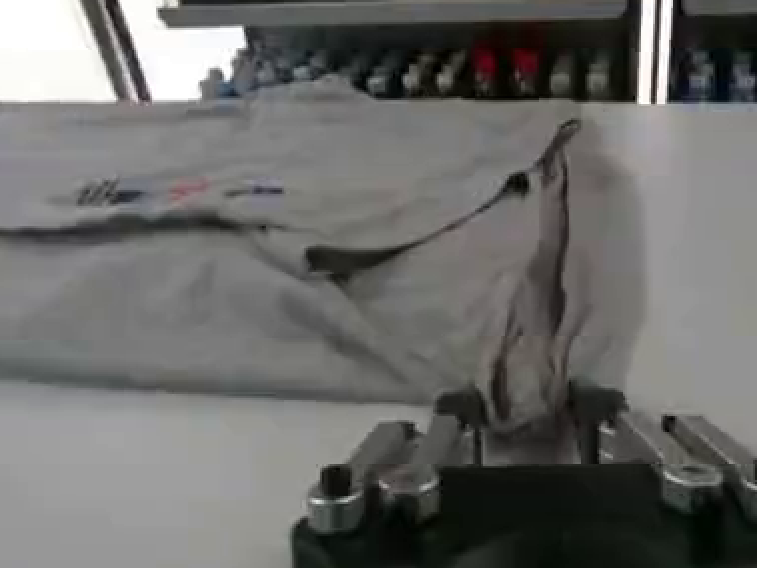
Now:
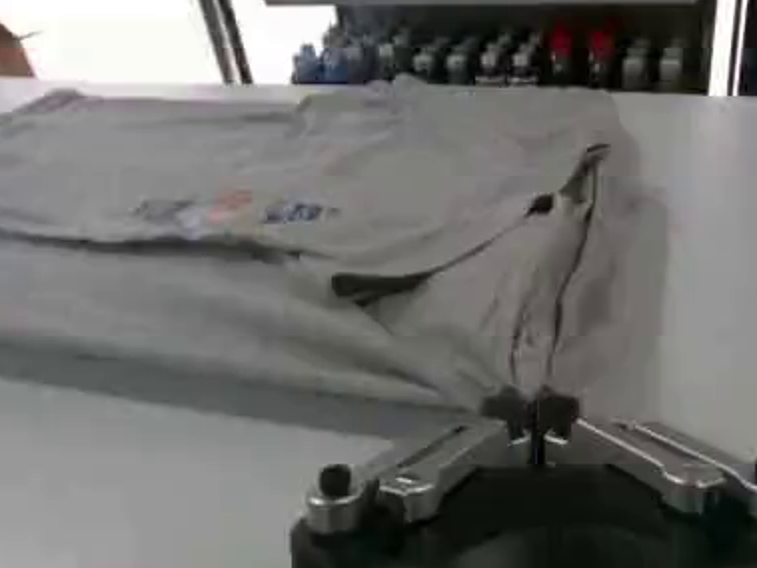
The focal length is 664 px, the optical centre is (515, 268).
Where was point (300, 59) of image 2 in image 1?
[207, 83]
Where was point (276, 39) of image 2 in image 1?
[179, 65]
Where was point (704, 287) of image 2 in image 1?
[706, 311]
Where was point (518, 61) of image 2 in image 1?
[442, 80]
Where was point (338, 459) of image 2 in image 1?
hidden
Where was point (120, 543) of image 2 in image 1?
out of view
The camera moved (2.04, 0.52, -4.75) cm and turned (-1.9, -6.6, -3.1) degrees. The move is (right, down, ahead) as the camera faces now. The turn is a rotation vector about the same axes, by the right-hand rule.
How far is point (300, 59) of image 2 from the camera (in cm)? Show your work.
Match in image 1: (207, 83)
Lens distortion: small
Without the rotation = (207, 83) rotated by (1.9, 6.6, 3.1) degrees = (304, 54)
Parallax in y = 54 - 59 = -5 px, too small to triangulate
Depth by eye ≈ 144.5 cm
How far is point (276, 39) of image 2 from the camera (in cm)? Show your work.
Match in image 1: (179, 65)
Lens distortion: small
Without the rotation = (179, 65) rotated by (1.9, 6.6, 3.1) degrees = (278, 36)
Parallax in y = 36 - 39 = -3 px, too small to triangulate
Depth by eye ≈ 213.9 cm
